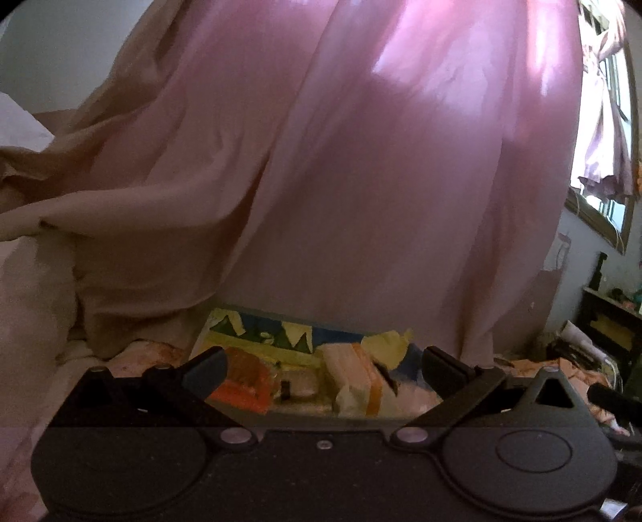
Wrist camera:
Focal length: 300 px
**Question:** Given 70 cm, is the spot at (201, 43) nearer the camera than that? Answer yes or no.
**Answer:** Yes

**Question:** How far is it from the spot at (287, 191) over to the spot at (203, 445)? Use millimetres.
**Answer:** Around 506 mm

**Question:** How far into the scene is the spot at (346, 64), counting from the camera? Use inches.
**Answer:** Around 15.9 in

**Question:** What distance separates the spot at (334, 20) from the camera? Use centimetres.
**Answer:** Around 34.5 cm

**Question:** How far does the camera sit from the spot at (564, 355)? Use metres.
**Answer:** Around 0.676 m

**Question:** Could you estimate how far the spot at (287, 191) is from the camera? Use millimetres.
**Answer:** Around 522 mm

